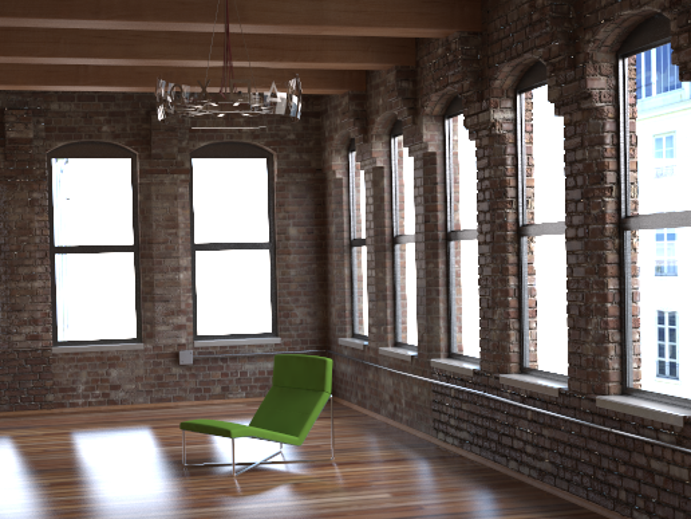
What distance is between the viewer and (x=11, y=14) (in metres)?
7.64

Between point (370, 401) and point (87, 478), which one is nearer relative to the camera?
point (87, 478)

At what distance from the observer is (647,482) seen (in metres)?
6.45

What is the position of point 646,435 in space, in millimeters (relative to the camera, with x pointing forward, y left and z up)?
(6429, -1638, -956)

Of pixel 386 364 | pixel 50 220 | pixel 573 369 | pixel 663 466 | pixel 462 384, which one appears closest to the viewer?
pixel 663 466

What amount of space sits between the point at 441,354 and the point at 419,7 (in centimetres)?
295

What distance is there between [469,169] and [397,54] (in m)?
1.21

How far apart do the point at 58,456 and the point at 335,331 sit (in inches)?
160

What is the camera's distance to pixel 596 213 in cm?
704

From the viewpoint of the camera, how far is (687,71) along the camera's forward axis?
19.7 ft

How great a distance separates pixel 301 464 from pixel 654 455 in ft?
10.6

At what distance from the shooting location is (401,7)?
8.33m

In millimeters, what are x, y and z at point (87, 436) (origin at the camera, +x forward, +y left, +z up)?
(10604, 2313, -1588)

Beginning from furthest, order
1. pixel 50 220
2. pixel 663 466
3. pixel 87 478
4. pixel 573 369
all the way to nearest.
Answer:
pixel 50 220 → pixel 87 478 → pixel 573 369 → pixel 663 466

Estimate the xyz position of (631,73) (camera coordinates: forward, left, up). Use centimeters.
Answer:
(692, -166, 108)

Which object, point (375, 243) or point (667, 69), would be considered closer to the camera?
point (667, 69)

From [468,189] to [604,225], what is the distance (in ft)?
8.30

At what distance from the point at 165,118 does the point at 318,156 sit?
254 inches

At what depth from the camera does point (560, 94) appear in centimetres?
728

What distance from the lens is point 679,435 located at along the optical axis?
20.1ft

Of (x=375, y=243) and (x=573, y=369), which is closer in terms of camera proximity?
(x=573, y=369)

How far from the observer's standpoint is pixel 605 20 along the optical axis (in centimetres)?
671

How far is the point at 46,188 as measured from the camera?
12.5m
